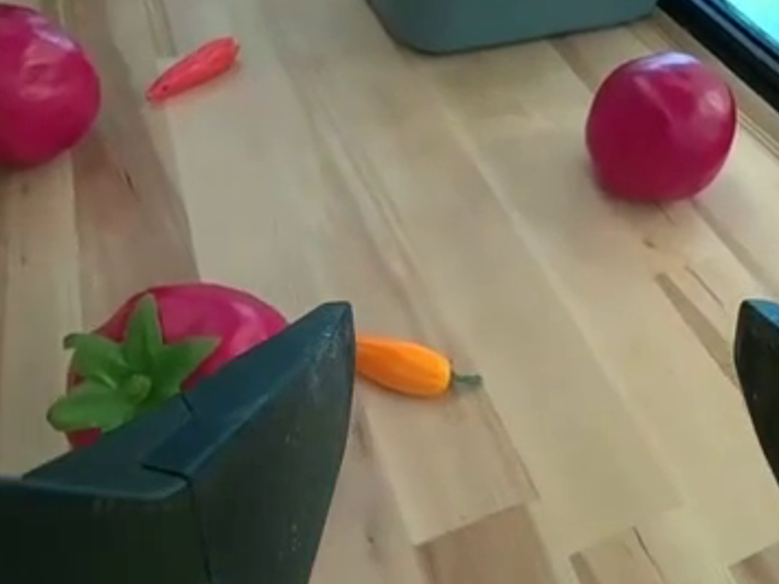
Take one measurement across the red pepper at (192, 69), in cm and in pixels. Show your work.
Physical size ≈ 5.2 cm
Edge pixels: (148, 91), (237, 47)
Size in the image = √((237 - 148)² + (91 - 47)²) = 99 px
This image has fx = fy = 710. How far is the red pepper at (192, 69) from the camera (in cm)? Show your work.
Distance = focal length · physical size / size in the image = 710 · 5.2 / 99 = 37.3 cm
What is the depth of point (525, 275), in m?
0.302
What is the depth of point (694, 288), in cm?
30.6
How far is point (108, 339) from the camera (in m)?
0.193
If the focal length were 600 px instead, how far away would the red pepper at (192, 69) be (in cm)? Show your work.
Distance = focal length · physical size / size in the image = 600 · 5.2 / 99 = 31.5 cm
